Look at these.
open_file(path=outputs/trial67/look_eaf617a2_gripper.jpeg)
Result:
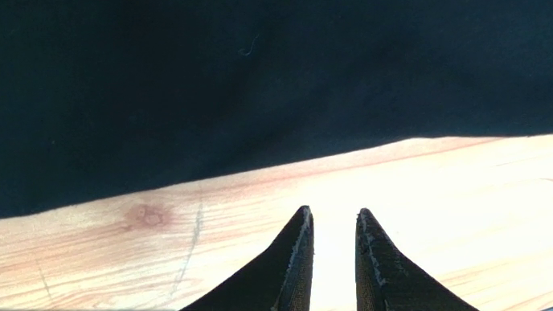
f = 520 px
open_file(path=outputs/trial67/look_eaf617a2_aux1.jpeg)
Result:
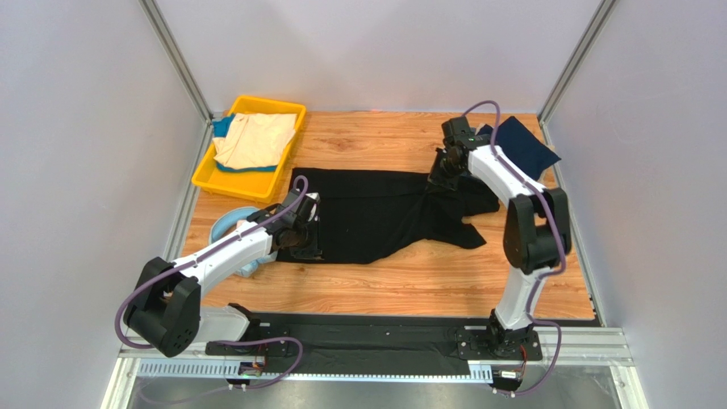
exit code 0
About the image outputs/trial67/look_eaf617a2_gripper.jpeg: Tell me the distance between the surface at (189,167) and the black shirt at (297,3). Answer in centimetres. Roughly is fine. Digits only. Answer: 6
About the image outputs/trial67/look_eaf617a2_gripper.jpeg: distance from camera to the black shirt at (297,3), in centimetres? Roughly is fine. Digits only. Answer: 16
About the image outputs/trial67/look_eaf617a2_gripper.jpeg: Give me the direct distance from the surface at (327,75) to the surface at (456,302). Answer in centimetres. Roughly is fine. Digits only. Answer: 11
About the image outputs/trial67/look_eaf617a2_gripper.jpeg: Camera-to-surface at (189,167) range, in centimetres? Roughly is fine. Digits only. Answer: 18
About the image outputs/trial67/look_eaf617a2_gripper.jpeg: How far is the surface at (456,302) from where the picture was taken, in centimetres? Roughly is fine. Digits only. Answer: 8
